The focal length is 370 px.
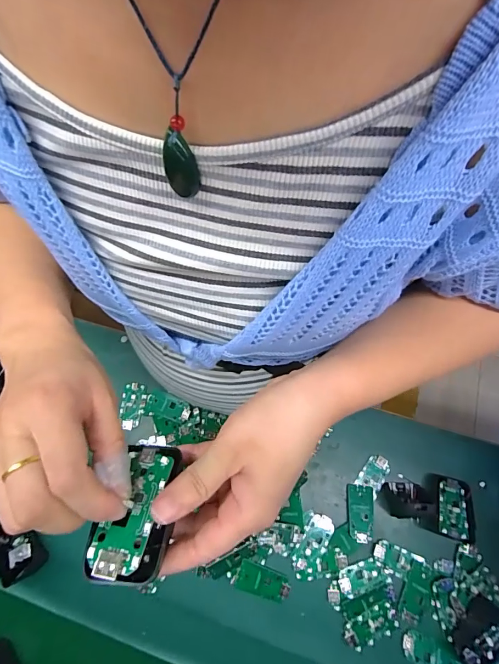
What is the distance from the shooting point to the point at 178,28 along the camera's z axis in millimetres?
126

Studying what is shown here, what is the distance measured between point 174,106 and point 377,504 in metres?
0.498

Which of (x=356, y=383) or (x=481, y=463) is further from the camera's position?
(x=481, y=463)

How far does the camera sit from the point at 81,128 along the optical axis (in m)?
0.165

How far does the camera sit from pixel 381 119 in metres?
0.135

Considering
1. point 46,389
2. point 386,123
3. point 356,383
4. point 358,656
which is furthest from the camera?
point 358,656

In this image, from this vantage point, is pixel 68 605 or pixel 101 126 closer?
pixel 101 126

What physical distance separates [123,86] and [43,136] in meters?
0.059

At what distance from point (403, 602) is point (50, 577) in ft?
1.386

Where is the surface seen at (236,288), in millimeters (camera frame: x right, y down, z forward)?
(-7, -26, 212)

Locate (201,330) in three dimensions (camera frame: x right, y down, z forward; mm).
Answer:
(-32, -2, 248)

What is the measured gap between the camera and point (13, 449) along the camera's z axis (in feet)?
0.593

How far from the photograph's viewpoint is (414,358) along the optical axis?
244 millimetres

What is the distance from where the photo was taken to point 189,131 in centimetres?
14.9

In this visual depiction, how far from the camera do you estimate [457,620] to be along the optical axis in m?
0.433

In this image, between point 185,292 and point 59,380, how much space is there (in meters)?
0.083

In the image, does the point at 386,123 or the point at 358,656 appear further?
the point at 358,656

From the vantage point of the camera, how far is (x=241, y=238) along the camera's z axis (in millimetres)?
188

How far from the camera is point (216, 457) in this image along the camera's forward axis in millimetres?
203

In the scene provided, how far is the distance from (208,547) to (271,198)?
182 mm

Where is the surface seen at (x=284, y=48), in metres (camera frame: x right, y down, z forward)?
(0.012, -0.098, 0.123)

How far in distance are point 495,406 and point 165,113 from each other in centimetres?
161.3

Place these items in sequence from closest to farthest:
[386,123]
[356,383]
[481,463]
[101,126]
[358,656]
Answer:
[386,123] → [101,126] → [356,383] → [358,656] → [481,463]
